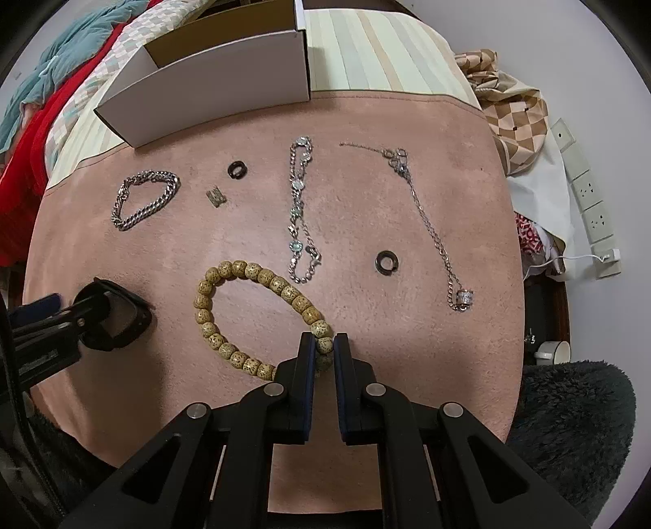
### Need the farther of point (x=302, y=341) and point (x=301, y=175) from the camera.
Comparing how far point (x=302, y=341) and point (x=301, y=175) are from the camera, the farther is point (x=301, y=175).

### In this picture, how far from the camera is point (x=139, y=146) (cm)? Round it.
Point (x=139, y=146) sits 17 centimeters from the camera.

### Give the depth of point (x=429, y=399) relative to the camera. Measure in cm. Round it.
Relative to the camera, point (x=429, y=399) sits at a depth of 13 centimeters.

### Let me know the depth of point (x=394, y=333). Measure in cm. Round it.
The distance from the camera to point (x=394, y=333) is 14 centimeters.

### Checking: how far is point (x=476, y=113) from my camera right now (cm)? Round it.
From the lens, point (x=476, y=113) is about 17 centimeters away.

### What depth would a depth sensor at the camera report for point (x=331, y=310) (cm)? Round it.
In camera coordinates, point (x=331, y=310) has a depth of 14 centimeters.

### Estimate how far point (x=139, y=146) lies from point (x=476, y=113) in the physical scene. Measure in cm. Round it.
The actual distance between point (x=476, y=113) and point (x=139, y=146) is close to 33 centimeters.

